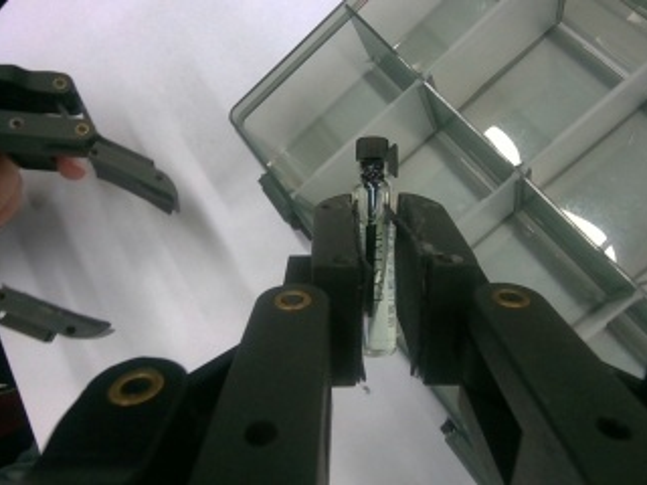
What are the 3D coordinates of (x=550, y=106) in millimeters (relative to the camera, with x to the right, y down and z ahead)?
(92, -55, 173)

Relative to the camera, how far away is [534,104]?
0.576ft

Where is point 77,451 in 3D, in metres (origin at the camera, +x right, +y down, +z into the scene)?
(-0.027, 0.023, 0.048)

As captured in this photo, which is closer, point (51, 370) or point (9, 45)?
point (51, 370)

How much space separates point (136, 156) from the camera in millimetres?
187

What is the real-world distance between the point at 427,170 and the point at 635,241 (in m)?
0.082

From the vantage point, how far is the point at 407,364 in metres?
0.176

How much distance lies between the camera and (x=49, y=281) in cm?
26.8

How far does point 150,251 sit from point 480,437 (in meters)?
0.209

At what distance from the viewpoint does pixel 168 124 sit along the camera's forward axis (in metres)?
0.252

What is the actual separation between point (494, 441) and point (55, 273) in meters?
0.273

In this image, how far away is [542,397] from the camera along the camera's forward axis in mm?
51

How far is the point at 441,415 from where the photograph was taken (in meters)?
0.168

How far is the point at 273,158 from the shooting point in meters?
0.214

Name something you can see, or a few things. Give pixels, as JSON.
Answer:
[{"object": "small glass vial", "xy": [377, 265]}]

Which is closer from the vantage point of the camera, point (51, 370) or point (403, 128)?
point (403, 128)

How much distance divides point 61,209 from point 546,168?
269mm
